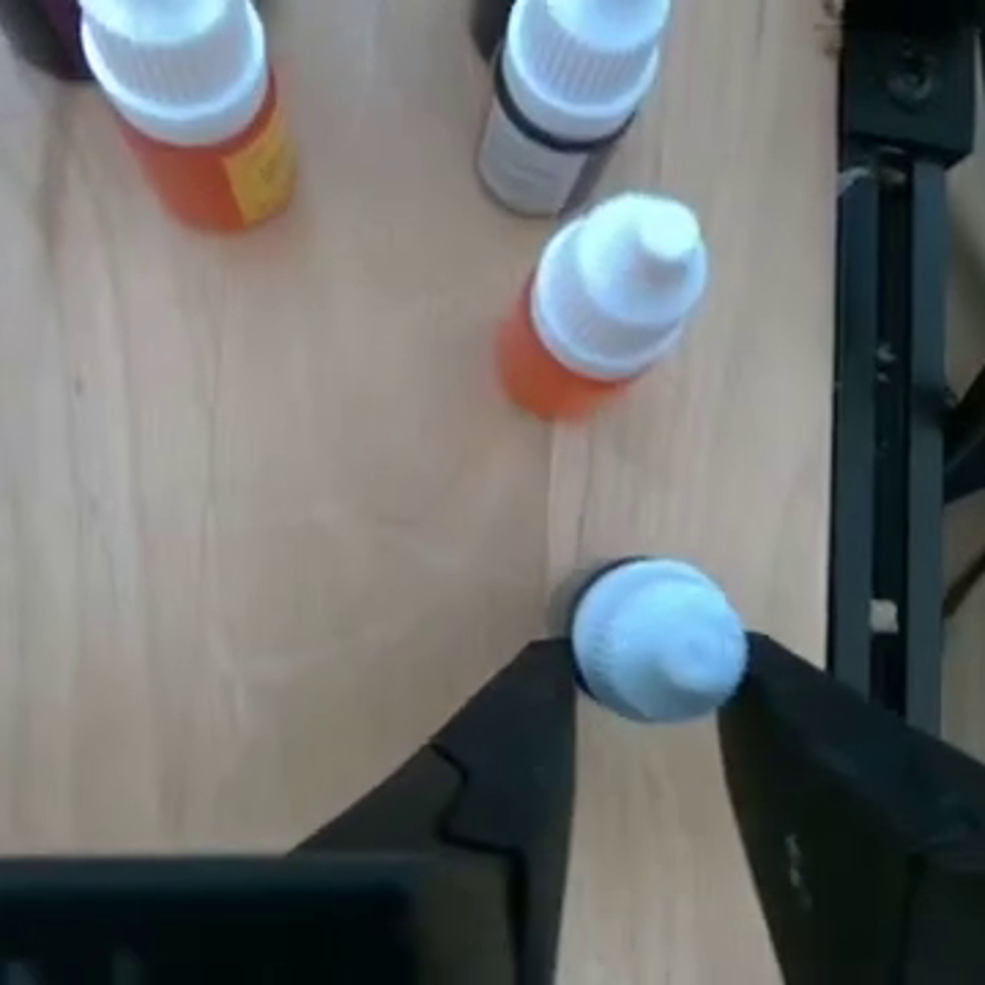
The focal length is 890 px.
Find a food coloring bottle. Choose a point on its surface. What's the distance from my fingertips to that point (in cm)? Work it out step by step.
Where the fingertips would meet: pixel (639, 658), depth ≈ 11.0 cm
Food coloring bottle: pixel (652, 638), depth ≈ 9.0 cm
Ahead = object depth - fingertip depth = 9.0 - 11.0 = -2.0 cm
Right of the fingertips ≈ 0.0 cm
Down from the fingertips ≈ -0.5 cm
Straight-line distance = √(ahead² + right² + down²) = √((-2.0)² + 0.0² + (-0.5)²) = 2.1 cm
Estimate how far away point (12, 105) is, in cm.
11.7
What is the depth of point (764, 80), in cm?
14.1
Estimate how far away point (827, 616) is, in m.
0.14
